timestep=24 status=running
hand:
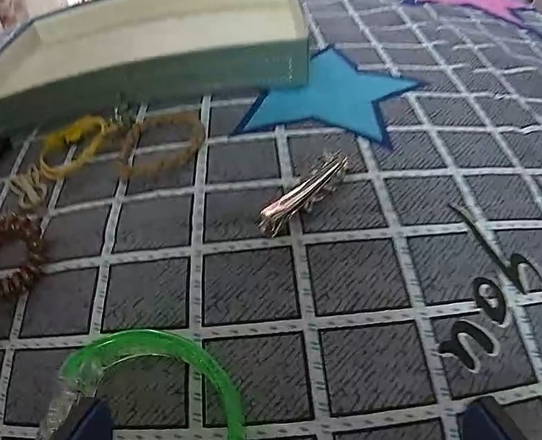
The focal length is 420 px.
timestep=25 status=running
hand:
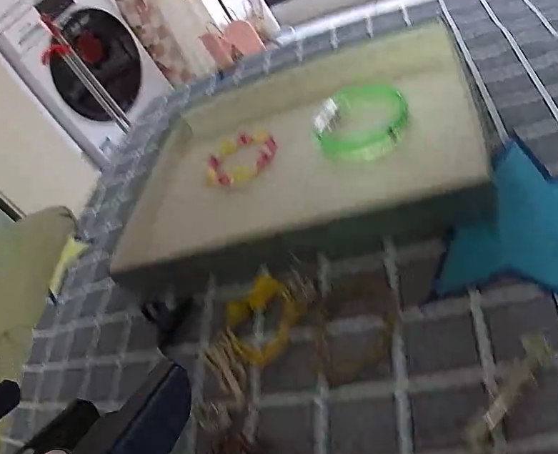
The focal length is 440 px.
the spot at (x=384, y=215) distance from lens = 23.9 cm
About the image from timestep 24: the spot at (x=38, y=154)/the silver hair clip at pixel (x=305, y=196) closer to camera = The silver hair clip at pixel (x=305, y=196)
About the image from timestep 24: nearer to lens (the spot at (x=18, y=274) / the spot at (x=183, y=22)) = The spot at (x=18, y=274)
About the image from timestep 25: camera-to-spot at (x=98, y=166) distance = 159.7 cm
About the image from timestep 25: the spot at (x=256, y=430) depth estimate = 22.4 cm
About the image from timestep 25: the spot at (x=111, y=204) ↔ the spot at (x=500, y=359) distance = 43.5 cm
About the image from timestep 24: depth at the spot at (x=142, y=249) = 18.4 cm
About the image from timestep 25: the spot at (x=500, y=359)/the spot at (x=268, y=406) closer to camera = The spot at (x=500, y=359)
